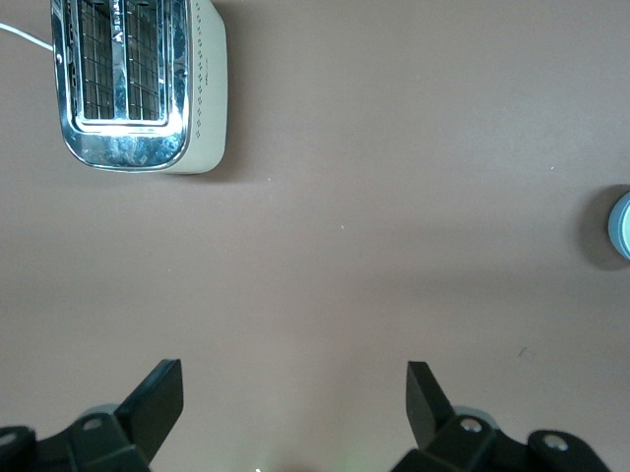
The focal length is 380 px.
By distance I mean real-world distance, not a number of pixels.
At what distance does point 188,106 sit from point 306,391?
1.569ft

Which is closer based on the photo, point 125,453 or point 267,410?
point 125,453

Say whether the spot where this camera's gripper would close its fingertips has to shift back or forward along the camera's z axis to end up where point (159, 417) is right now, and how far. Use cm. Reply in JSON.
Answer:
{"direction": "back", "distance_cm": 3.2}

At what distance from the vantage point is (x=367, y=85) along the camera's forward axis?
577 millimetres

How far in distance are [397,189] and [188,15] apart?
36.4 cm

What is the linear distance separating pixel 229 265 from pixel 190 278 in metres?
0.07

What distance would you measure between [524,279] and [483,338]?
0.12 meters

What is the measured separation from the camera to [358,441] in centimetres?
65.3

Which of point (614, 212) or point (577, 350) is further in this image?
point (577, 350)

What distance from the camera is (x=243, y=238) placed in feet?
2.02

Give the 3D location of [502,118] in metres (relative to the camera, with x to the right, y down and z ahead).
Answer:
(0.280, -0.185, 0.576)

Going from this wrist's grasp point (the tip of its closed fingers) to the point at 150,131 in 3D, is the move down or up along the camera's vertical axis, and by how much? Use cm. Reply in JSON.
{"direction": "up", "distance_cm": 19.2}

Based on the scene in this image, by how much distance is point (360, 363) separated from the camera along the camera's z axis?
0.64m

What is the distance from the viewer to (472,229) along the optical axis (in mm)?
600

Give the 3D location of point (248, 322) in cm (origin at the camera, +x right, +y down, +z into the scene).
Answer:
(-11.5, 13.6, 63.2)

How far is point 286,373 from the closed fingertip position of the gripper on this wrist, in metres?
0.51

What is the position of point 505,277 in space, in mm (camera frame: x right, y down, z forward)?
(300, 60, 608)

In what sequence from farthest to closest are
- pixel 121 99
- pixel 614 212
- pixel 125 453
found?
pixel 614 212, pixel 121 99, pixel 125 453

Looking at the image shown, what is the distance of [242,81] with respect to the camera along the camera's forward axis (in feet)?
1.91

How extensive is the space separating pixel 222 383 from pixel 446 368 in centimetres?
37.7

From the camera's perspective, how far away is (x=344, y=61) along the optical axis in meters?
0.57

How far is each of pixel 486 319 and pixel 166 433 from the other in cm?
58.6

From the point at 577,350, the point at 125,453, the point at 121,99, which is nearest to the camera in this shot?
the point at 125,453

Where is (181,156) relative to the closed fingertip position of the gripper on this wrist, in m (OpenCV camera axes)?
(-0.155, -0.164, 0.297)

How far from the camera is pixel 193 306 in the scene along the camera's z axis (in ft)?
2.07

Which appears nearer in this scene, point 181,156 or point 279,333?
point 181,156

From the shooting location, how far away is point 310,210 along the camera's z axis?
23.83 inches
